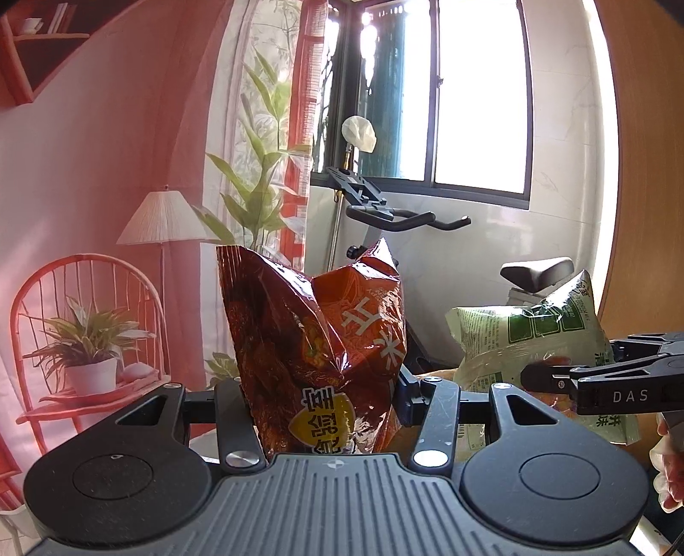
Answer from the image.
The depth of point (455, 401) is 3.3 inches.
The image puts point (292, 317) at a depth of 3.7 inches.
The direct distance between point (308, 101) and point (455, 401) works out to 40.1 inches.
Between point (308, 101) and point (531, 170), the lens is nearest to point (308, 101).
